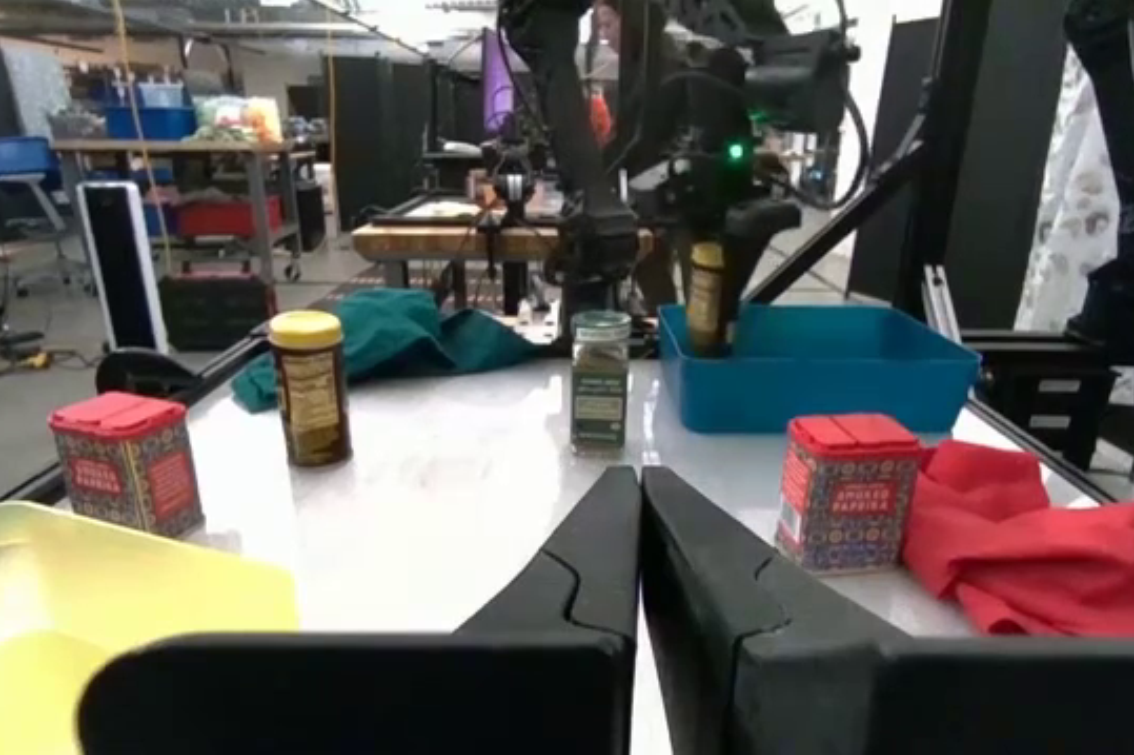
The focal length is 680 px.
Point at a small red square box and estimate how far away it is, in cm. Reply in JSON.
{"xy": [120, 432], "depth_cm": 38.1}
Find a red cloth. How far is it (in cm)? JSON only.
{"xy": [1097, 573], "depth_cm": 36.1}
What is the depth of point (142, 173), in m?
4.421
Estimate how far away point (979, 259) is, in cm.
326.4
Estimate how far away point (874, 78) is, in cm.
426.9
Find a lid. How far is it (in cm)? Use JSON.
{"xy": [304, 331], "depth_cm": 48.3}
